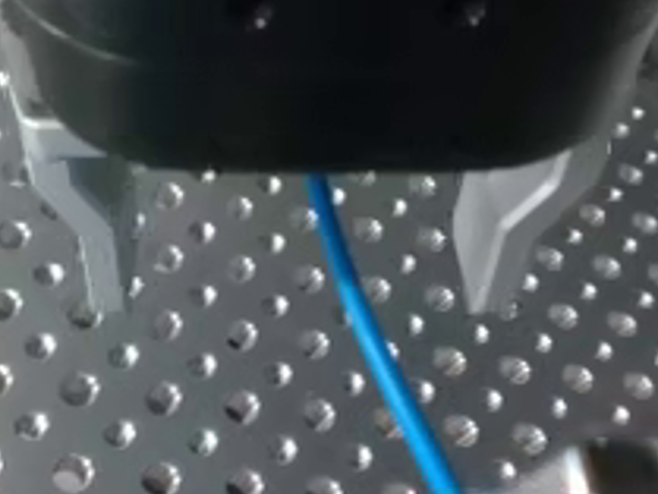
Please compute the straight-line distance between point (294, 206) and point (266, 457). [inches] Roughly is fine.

Estimated: 3 inches.

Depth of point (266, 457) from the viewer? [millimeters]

Around 229 millimeters.

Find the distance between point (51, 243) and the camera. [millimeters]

About 237 millimeters.

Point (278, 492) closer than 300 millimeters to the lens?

yes

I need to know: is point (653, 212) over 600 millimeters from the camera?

no

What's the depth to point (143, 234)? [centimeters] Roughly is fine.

The depth is 25 centimeters.

